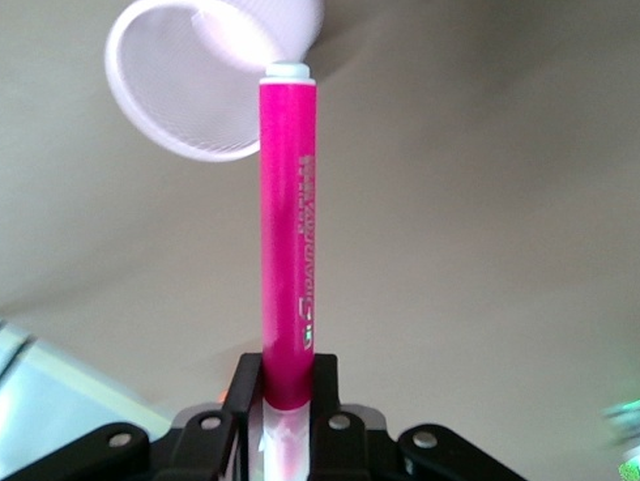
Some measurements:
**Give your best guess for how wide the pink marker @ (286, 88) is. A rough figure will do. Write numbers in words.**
Fourteen millimetres.

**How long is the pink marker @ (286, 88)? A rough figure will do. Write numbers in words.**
Ninety-seven millimetres.

